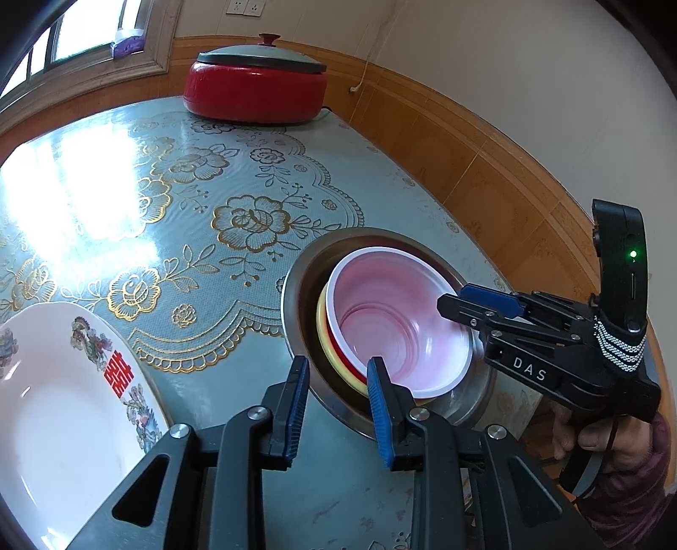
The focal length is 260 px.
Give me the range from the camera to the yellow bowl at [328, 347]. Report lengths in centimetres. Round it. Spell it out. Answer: fourteen centimetres
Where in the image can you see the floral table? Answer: [127, 191]
